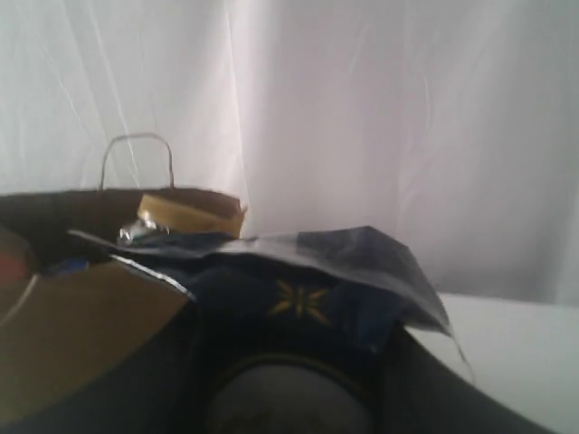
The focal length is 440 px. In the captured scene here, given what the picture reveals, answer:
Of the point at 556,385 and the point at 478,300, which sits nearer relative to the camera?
the point at 556,385

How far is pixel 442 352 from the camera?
0.554m

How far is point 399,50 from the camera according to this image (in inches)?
21.51

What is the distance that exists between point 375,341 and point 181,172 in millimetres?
641

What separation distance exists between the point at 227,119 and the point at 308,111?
0.388 ft

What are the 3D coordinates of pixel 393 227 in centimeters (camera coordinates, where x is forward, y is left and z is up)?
(66.0, -15.5, -4.5)

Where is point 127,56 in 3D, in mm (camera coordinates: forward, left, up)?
(633, 227, 198)

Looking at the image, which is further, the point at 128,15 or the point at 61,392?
the point at 128,15

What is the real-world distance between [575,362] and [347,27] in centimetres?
47.9

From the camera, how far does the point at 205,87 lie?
62.4 centimetres

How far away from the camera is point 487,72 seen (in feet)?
1.755

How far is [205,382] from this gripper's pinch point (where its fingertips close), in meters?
0.037

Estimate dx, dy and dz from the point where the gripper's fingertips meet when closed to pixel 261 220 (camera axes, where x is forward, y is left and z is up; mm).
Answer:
(586, 43, -5)

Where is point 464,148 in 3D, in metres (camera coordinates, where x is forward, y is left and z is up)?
(0.583, -0.229, 0.063)

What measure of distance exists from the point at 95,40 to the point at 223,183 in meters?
0.269

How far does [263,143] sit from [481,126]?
0.289 metres

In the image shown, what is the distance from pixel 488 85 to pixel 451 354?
33.0cm

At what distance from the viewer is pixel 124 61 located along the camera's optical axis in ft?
2.093

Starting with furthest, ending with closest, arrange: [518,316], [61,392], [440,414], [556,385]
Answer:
[518,316]
[556,385]
[61,392]
[440,414]

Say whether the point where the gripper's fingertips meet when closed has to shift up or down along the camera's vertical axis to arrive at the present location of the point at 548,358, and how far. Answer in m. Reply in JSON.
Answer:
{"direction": "down", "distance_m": 0.159}

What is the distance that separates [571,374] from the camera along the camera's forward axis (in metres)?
0.508

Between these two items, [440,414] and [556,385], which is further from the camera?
[556,385]

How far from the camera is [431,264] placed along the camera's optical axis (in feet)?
2.219

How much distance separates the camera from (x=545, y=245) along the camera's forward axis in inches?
24.54

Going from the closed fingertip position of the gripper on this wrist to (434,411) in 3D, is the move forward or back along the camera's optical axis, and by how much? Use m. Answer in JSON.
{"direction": "back", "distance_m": 0.054}

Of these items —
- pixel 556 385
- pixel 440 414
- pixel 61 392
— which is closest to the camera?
pixel 440 414

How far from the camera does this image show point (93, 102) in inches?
26.84
